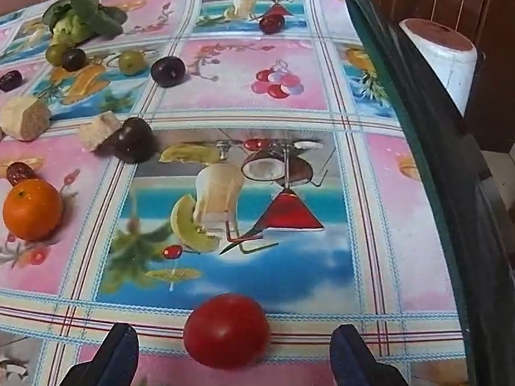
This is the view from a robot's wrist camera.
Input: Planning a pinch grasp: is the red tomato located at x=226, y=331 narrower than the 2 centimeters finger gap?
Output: No.
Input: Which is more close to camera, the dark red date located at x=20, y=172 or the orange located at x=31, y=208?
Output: The orange.
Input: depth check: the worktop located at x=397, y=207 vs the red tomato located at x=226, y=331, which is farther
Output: The worktop.
